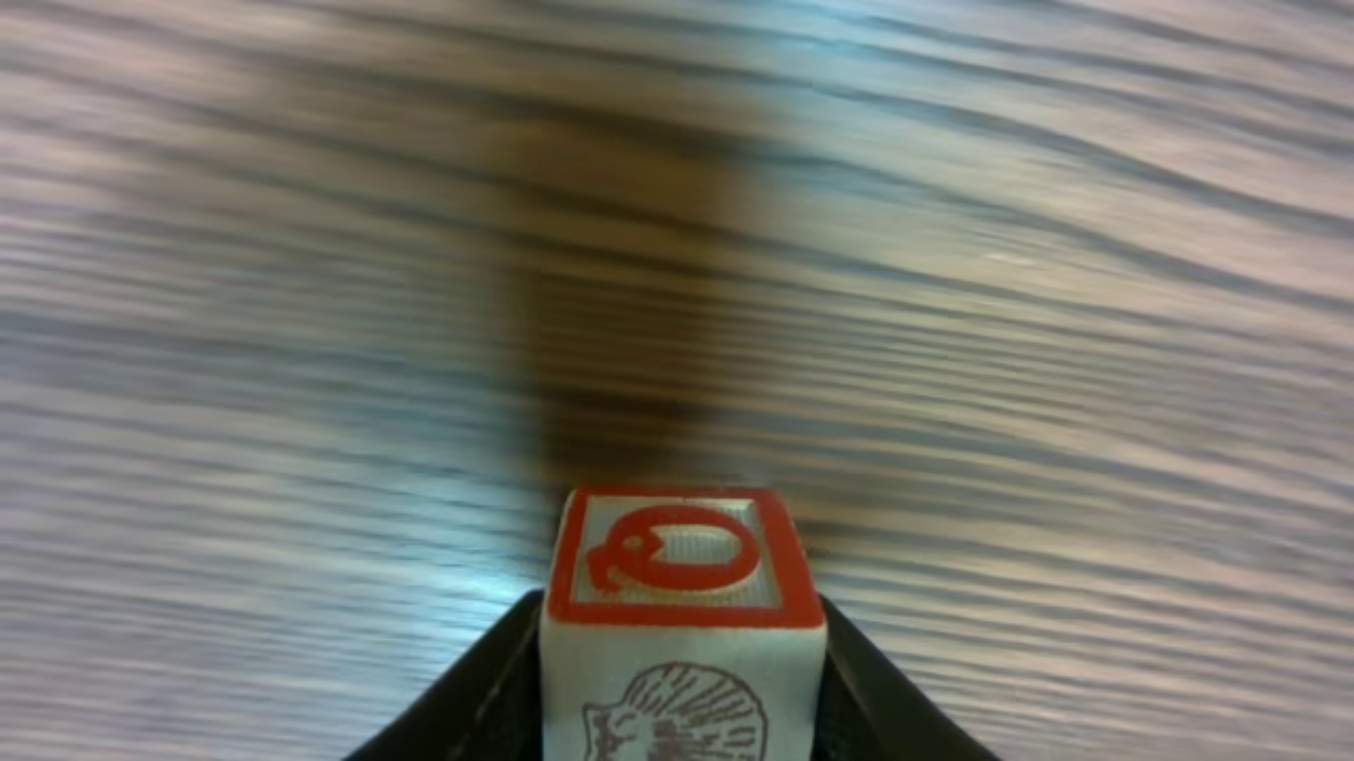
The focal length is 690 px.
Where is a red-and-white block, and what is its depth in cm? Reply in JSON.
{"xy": [684, 630], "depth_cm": 7.0}
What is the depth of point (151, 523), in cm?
9.6
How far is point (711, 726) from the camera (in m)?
0.07
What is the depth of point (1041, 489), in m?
0.10
